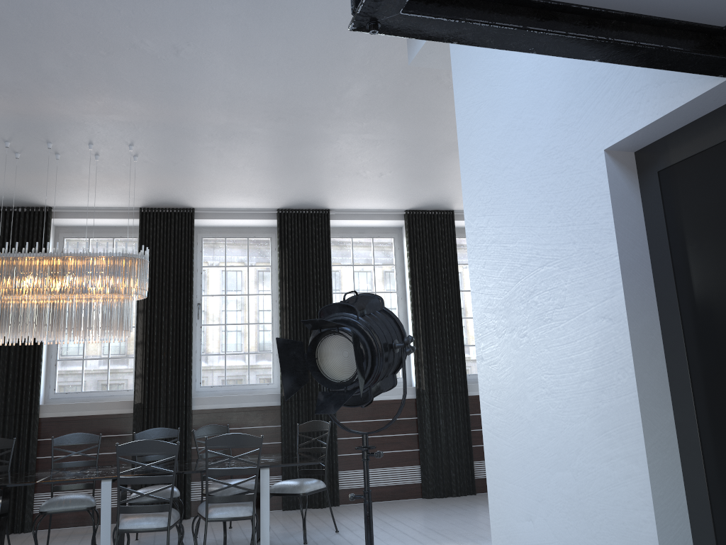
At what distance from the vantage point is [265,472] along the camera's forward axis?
15.4 ft

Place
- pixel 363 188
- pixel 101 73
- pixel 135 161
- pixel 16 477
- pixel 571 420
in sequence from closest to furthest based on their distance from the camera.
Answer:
pixel 571 420
pixel 101 73
pixel 16 477
pixel 135 161
pixel 363 188

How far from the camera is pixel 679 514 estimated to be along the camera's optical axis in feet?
5.68

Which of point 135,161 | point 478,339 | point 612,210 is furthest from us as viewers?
point 135,161

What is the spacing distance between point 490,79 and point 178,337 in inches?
203

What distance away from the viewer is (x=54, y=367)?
22.6 ft

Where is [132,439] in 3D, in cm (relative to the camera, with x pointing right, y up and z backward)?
(-241, -201, -656)

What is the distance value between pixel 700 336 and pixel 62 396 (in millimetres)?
6748

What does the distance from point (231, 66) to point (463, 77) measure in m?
1.83

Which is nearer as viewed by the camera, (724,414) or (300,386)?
(724,414)

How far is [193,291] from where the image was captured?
7354 millimetres

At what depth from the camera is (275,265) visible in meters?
7.59

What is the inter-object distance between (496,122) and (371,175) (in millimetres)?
3781

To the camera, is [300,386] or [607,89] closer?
[607,89]

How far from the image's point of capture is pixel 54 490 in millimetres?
5372

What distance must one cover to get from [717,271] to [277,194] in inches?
217

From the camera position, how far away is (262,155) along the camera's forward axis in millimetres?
5670

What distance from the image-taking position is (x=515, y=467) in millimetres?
2396

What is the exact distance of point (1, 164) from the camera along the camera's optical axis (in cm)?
558

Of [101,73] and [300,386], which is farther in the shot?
[101,73]

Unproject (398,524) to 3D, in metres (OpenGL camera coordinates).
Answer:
(0.32, -2.52, -5.71)

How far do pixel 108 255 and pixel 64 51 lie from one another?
1747 millimetres

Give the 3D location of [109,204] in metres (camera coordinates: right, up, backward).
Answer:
(-2.76, 0.47, -6.85)
